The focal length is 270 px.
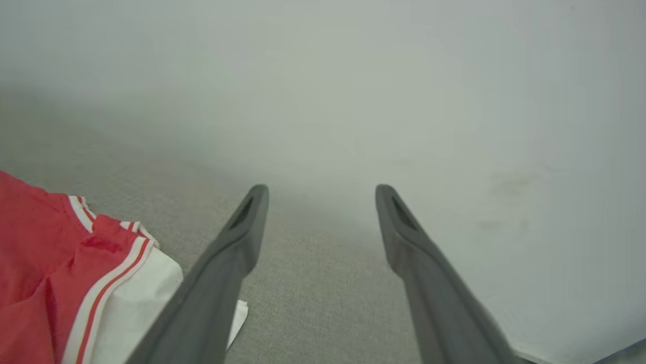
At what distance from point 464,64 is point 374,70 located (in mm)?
129

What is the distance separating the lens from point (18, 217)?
22.5 centimetres

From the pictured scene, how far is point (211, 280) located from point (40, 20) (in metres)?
0.77

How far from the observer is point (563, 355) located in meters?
0.68

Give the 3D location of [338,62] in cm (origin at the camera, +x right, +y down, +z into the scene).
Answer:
(2.4, -19.0, 42.6)

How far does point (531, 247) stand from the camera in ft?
1.74

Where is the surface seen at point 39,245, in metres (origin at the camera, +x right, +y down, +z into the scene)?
(-0.249, 0.056, 0.222)

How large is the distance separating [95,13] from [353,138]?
1.720 feet

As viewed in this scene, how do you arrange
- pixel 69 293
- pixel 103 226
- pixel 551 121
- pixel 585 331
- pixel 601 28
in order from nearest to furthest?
pixel 69 293 → pixel 103 226 → pixel 601 28 → pixel 551 121 → pixel 585 331

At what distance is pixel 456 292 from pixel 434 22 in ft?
1.36

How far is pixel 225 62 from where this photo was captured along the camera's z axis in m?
0.46

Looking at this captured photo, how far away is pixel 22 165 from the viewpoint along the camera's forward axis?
0.28m

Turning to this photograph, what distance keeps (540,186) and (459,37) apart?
0.960 ft

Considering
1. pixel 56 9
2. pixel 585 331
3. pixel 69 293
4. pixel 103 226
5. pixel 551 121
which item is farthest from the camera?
pixel 585 331

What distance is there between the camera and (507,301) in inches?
24.41

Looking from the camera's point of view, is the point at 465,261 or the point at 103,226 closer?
the point at 103,226

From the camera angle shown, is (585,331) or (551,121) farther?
(585,331)

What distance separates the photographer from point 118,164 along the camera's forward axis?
1.111ft

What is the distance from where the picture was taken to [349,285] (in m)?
0.32

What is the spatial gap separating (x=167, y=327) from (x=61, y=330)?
22.1cm

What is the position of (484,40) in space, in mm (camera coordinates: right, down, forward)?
(226, -198, 373)

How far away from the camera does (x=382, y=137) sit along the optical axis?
476 mm
